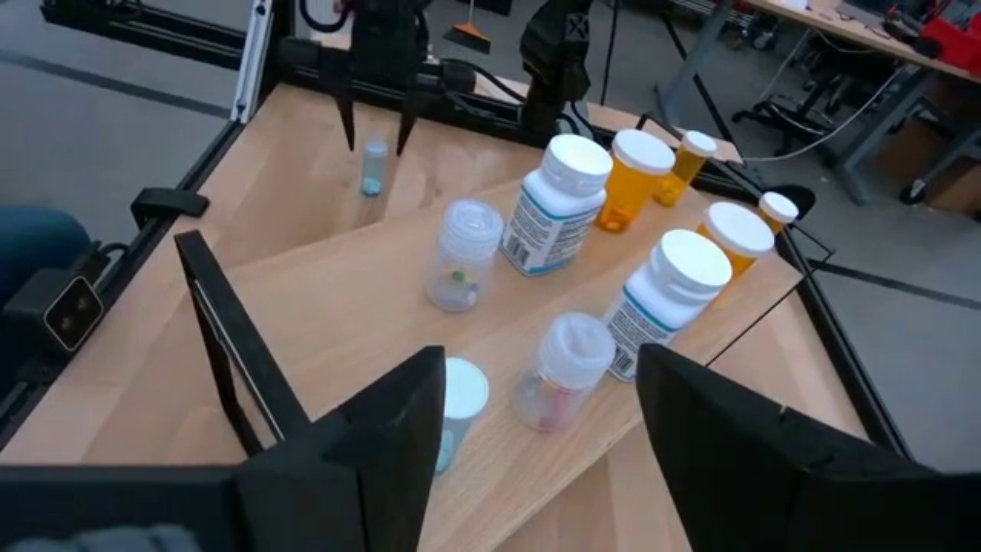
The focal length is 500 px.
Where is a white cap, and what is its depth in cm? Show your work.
Pixel: (738, 227)
Opposite edges: (714, 204), (764, 254)
Size in the image = √((764 - 714)² + (254 - 204)²) = 71 px
Real size ≈ 4.3 cm
Distance from the camera = focal length × real size / size in the image = 500 × 4.3 / 71 = 30.3 cm
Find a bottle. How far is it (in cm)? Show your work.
Pixel: (679, 281)
Opposite edges: (630, 278), (683, 327)
Size in the image = √((683 - 630)² + (327 - 278)²) = 72 px
Real size ≈ 3.6 cm
Distance from the camera = focal length × real size / size in the image = 500 × 3.6 / 72 = 25.0 cm
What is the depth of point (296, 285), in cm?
26.9
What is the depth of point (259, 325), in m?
0.248
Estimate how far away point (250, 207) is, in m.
0.492
